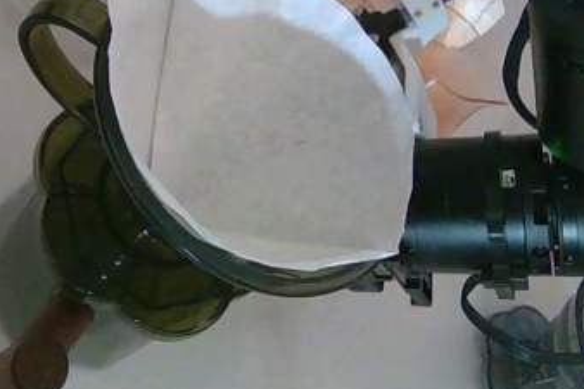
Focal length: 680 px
> Suppose the picture is mirrored left-to-right. Is the white coffee filter at [263, 114] then to the left or right of the wooden handle at [12, 365]?
Left
> If someone viewed this photo upside down, would the white coffee filter at [263, 114] look lower than the wooden handle at [12, 365] to them?
Yes
> A list of the two items meant to run from right to left was accidentally written left to right. Which item heads that mistaken list, the white coffee filter at [263, 114] or the dripper at [82, 235]?
The dripper
> Pushing it away from the image centre, which direction does the wooden handle at [12, 365] go: right or left?
Left
